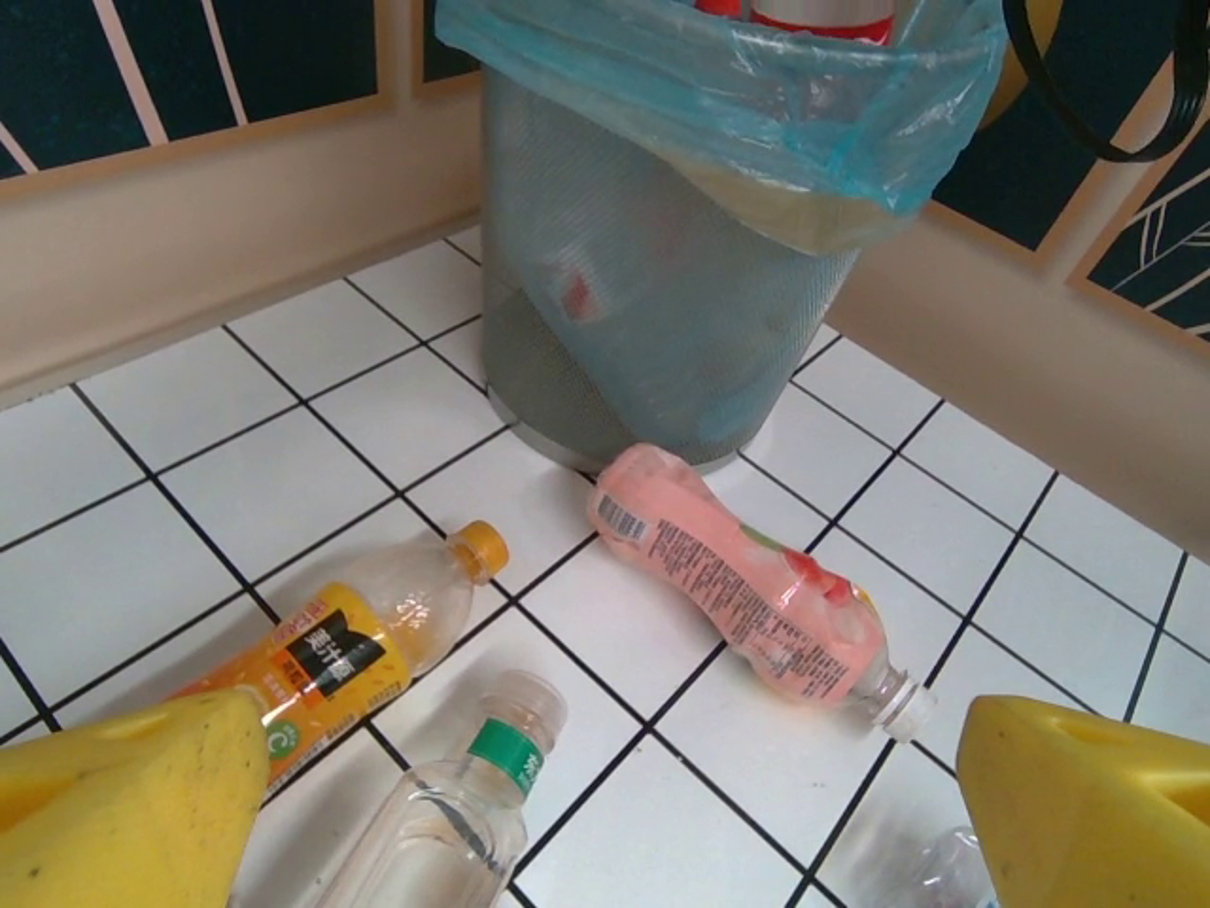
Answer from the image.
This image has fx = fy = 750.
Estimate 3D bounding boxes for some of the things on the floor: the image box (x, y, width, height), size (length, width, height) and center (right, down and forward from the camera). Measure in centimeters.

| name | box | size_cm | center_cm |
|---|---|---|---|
| pink plastic bottle | [588, 445, 348, 297] | [20.0, 5.1, 6.8] | [7.5, 8.2, 40.2] |

